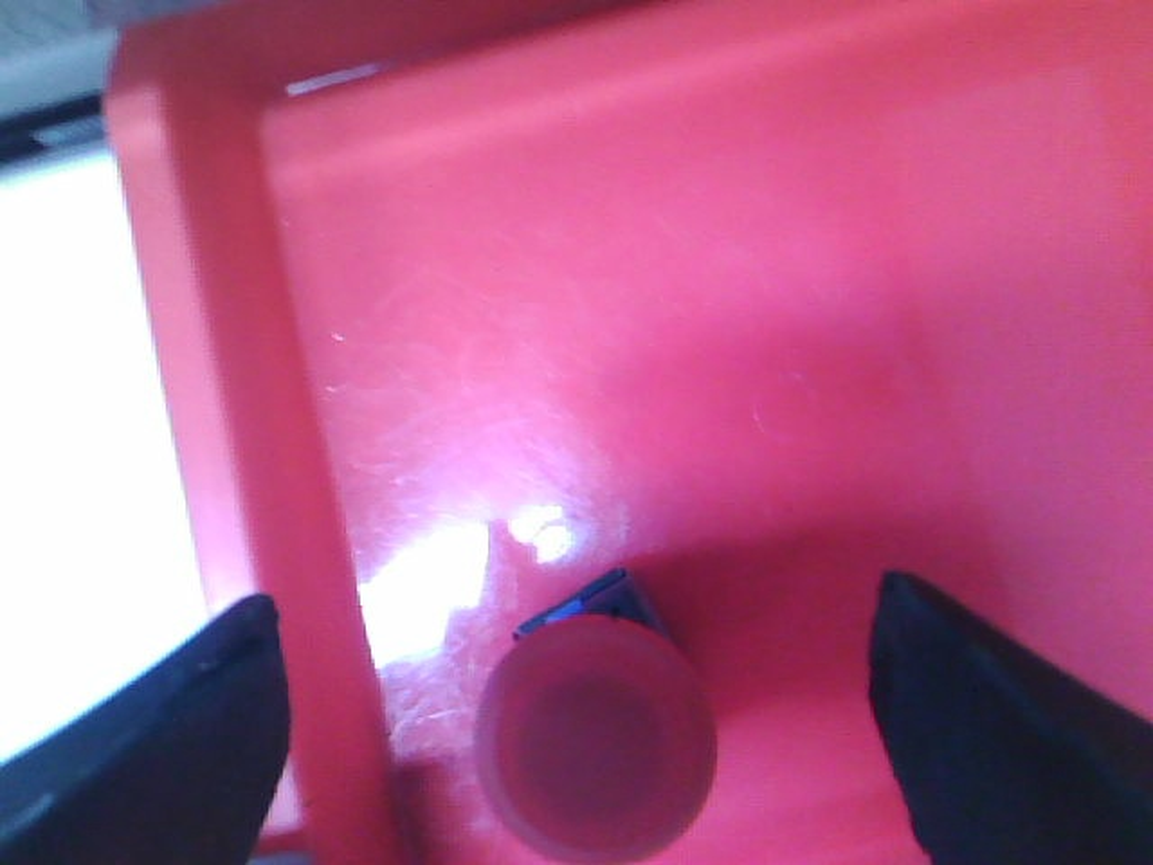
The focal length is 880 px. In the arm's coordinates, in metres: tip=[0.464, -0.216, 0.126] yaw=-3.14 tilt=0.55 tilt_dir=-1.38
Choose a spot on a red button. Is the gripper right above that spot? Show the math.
Red button: pixel (597, 741)
Spot straight below the gripper: (603, 641)
Gap right in the picture: about -0.001 m
Gap up in the picture: about -0.015 m
Picture right, in the arm's axes = (cos(yaw), sin(yaw)) = (cos(-3.14), sin(-3.14)) = (-1.000, -0.002)
Picture up, in the arm's axes = (-sin(yaw), cos(yaw)) = (0.002, -1.000)
Move = gap right * picture right + gap up * picture up = -0.001 * (-1.000, -0.002) + (-0.015) * (0.002, -1.000) = (0.001, 0.015) m
Target = tip + move = (0.464, -0.216) + (0.001, 0.015) = (0.465, -0.201) m
Length of the move = sqrt(0.001^2 + 0.015^2) = 0.015 m
Lined up (within 0.02 m)? 0.015 < 0.02, so yes
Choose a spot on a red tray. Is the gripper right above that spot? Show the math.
Red tray: pixel (721, 327)
Spot straight below the gripper: (603, 641)
Gap right in the picture: about 0.025 m
Gap up in the picture: about 0.068 m
Picture right, in the arm's axes = (cos(yaw), sin(yaw)) = (cos(-3.14), sin(-3.14)) = (-1.000, -0.002)
Picture up, in the arm's axes = (-sin(yaw), cos(yaw)) = (0.002, -1.000)
Move = gap right * picture right + gap up * picture up = 0.025 * (-1.000, -0.002) + 0.068 * (0.002, -1.000) = (-0.025, -0.068) m
Target = tip + move = (0.464, -0.216) + (-0.025, -0.068) = (0.439, -0.284) m
Length of the move = sqrt((-0.025)^2 + (-0.068)^2) = 0.072 m
Lined up (within 0.02 m)? 0.072 >= 0.02, so no
